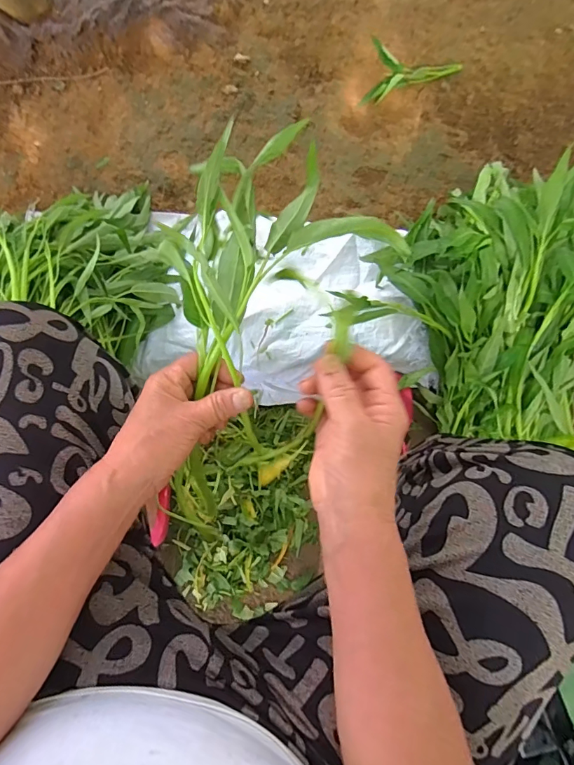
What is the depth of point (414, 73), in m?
0.945
